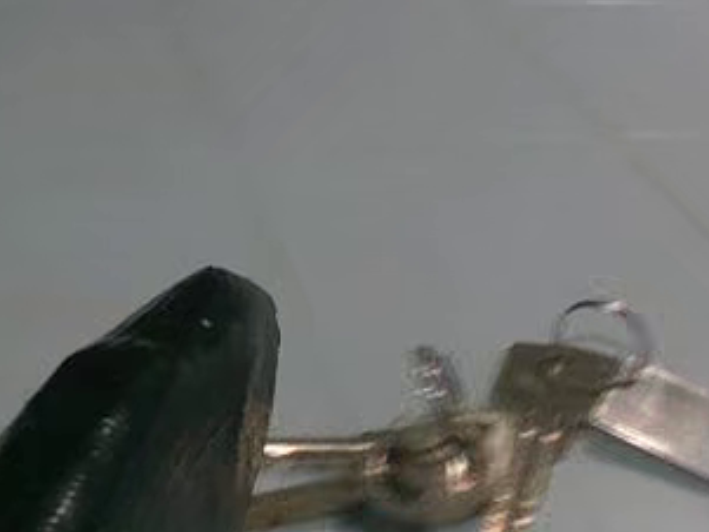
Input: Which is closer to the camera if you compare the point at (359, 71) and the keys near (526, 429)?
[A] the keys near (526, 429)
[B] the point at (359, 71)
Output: A
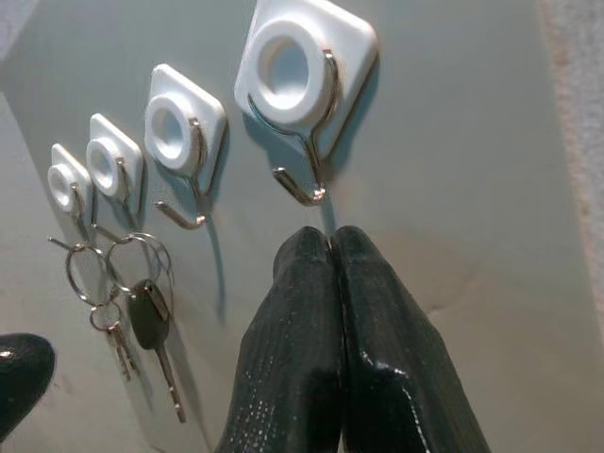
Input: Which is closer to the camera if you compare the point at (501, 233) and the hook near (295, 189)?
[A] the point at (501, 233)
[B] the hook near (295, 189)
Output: A
